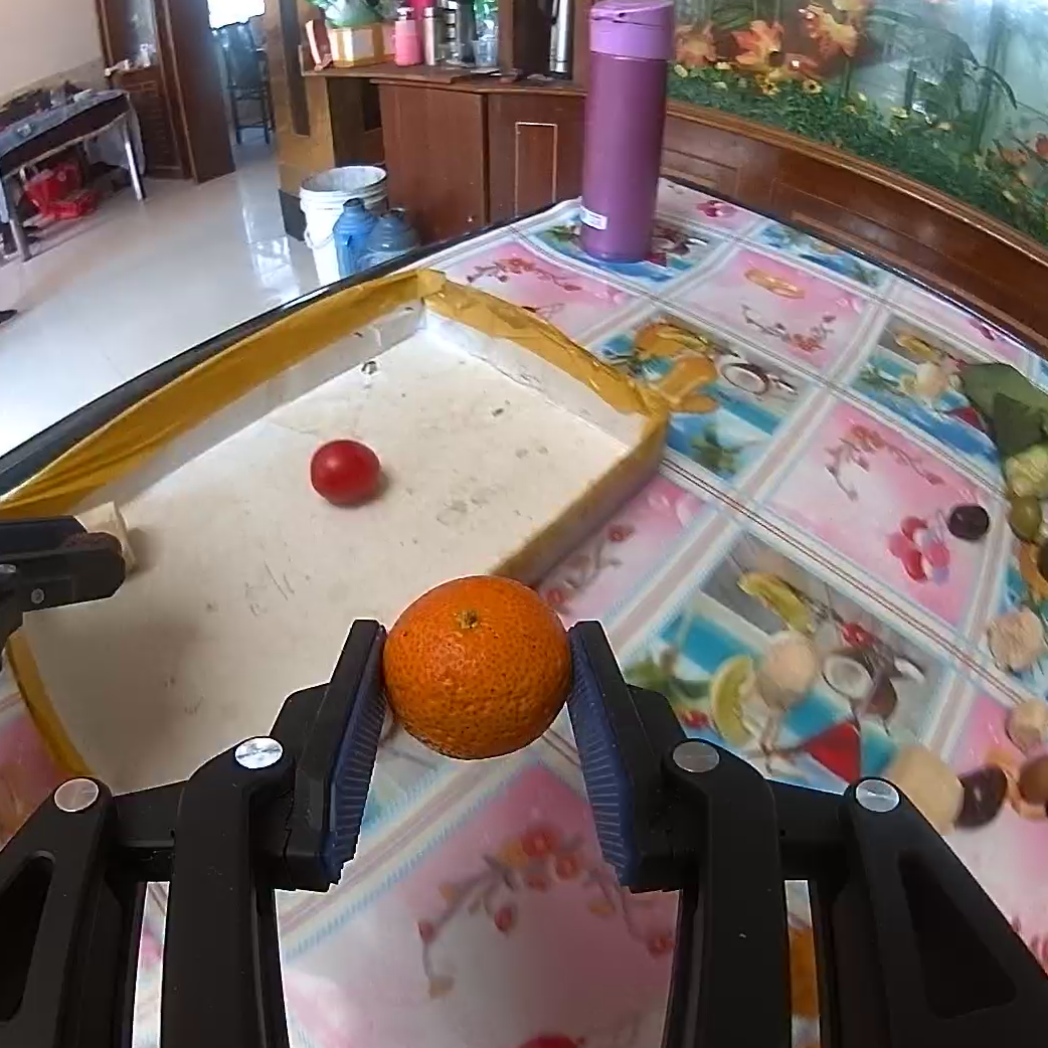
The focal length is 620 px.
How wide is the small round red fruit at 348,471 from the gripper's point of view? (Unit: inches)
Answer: 1.3in
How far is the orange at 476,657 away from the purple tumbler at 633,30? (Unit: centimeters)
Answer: 44.2cm
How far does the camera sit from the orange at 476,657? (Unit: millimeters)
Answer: 102mm
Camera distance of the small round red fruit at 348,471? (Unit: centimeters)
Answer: 27.9cm
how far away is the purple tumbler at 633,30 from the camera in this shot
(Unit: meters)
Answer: 0.346m
